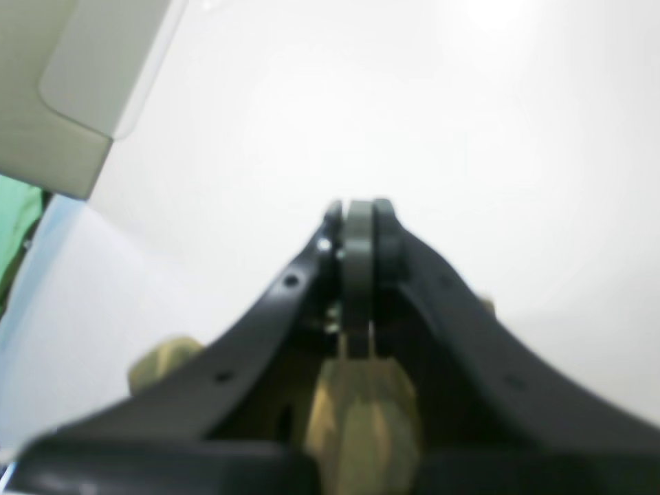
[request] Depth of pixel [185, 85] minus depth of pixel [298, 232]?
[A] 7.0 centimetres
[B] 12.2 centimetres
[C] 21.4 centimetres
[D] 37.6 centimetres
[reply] [C] 21.4 centimetres
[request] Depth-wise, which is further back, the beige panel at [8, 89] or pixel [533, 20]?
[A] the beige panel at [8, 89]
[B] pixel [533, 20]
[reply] [A] the beige panel at [8, 89]
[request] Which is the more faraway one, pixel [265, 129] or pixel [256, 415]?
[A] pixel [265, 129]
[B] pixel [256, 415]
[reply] [A] pixel [265, 129]
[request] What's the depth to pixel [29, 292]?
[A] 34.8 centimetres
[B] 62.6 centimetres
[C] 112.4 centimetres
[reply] [B] 62.6 centimetres
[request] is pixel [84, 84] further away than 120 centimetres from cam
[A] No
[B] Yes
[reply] [A] No
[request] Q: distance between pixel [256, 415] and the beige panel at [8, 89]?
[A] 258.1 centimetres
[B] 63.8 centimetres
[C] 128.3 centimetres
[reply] [B] 63.8 centimetres
